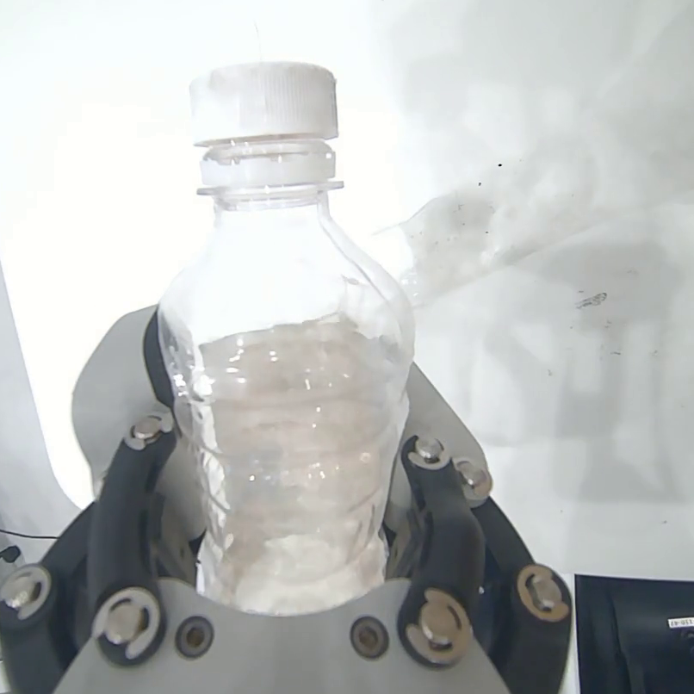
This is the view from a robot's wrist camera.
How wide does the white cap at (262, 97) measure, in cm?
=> 1.4 cm.
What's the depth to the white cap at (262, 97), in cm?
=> 8.0 cm.
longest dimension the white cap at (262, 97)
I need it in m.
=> 0.030 m.
